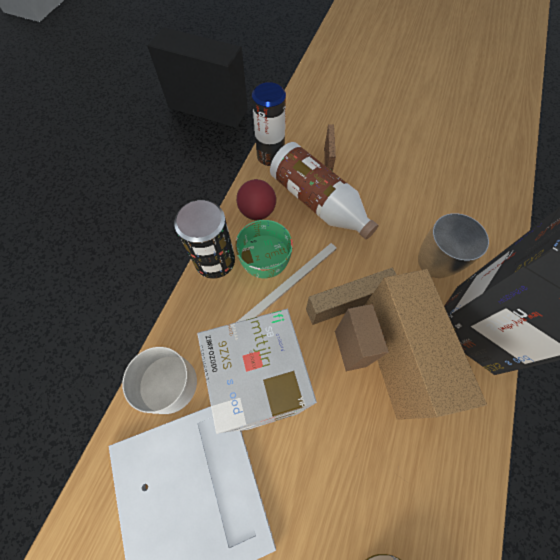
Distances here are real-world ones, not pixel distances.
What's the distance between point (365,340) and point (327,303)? 3 inches
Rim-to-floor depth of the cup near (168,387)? 2 inches
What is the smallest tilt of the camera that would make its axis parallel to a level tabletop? 66°
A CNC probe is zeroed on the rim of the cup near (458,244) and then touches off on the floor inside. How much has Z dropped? 3 inches
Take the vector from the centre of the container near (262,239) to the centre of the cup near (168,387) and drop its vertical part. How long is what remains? 9 inches
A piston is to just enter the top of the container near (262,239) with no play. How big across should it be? 3 inches
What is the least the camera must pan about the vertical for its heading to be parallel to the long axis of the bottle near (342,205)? 44°
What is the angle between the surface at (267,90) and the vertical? 90°
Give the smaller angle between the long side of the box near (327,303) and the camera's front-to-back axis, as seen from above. 69°
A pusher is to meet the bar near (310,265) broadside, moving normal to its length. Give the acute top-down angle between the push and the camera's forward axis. 42°
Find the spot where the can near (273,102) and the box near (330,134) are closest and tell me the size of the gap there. 3 inches
